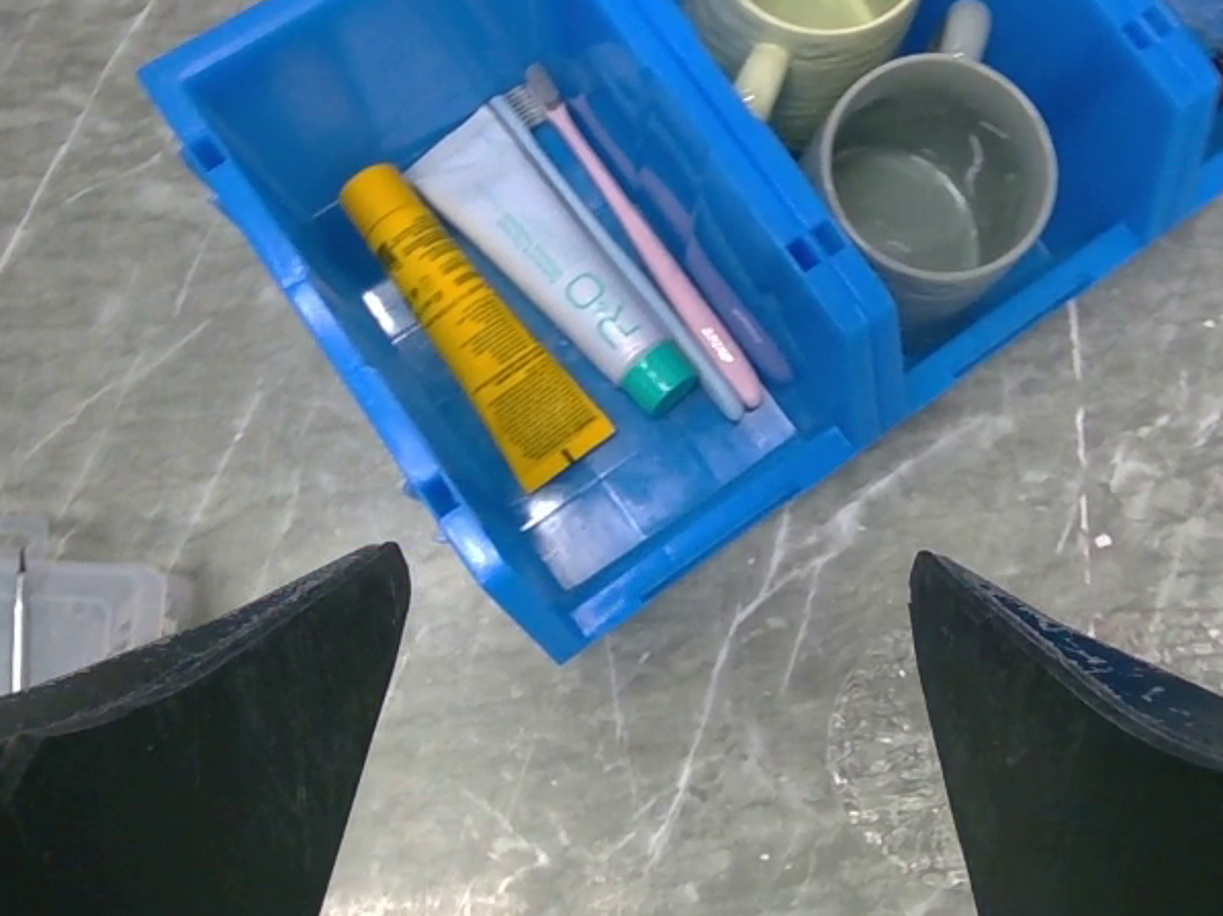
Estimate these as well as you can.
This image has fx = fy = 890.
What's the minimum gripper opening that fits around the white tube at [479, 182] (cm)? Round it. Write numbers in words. Four centimetres.
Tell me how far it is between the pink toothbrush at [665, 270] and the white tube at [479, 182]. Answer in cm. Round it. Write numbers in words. Nine centimetres.
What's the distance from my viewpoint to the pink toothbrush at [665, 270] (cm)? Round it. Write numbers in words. Thirty-nine centimetres.
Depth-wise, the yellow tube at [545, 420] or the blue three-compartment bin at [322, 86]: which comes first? The blue three-compartment bin.
